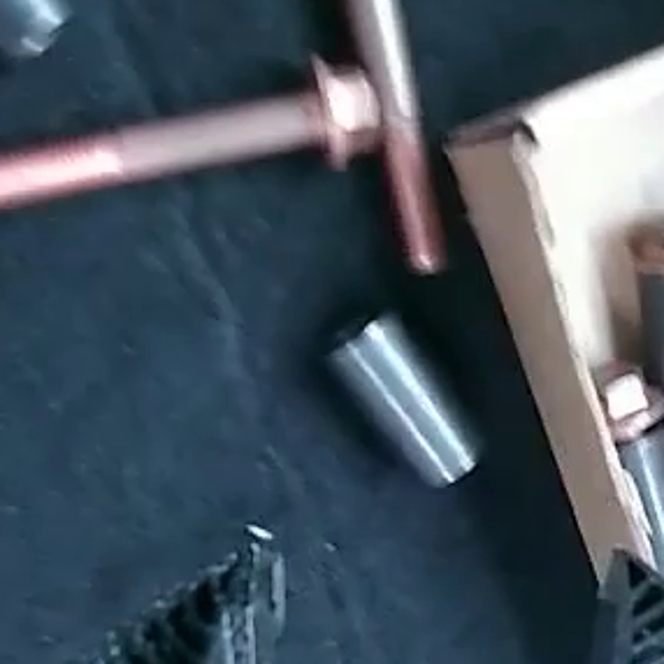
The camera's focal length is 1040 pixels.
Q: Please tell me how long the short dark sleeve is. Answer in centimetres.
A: About 3.8 cm.
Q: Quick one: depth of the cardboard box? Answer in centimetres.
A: About 20.6 cm.
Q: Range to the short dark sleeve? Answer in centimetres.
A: About 20.5 cm.
